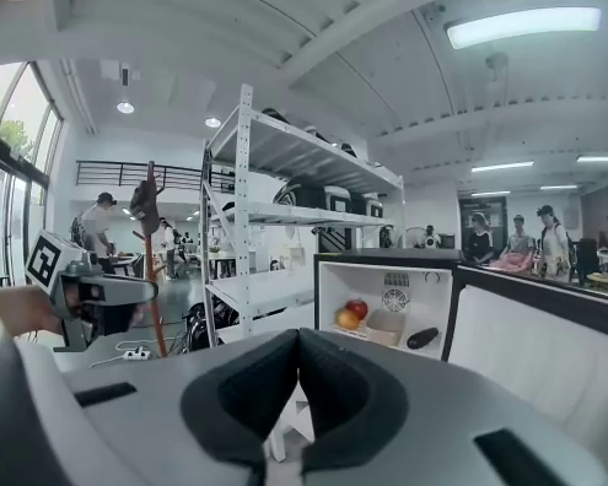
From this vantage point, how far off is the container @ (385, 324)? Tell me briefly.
Somewhere near 0.59 m.
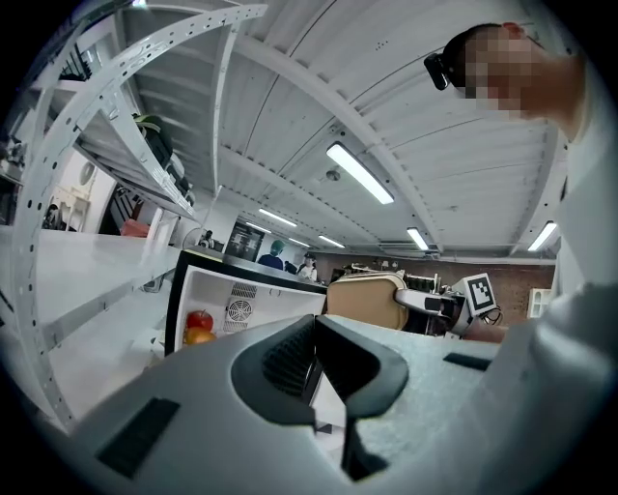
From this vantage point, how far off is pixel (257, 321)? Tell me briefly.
Somewhere near 0.51 m.
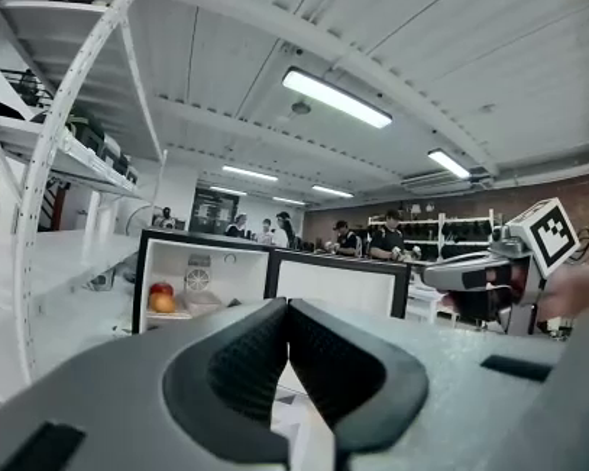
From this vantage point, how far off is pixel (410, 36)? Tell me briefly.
Somewhere near 1.17 m.
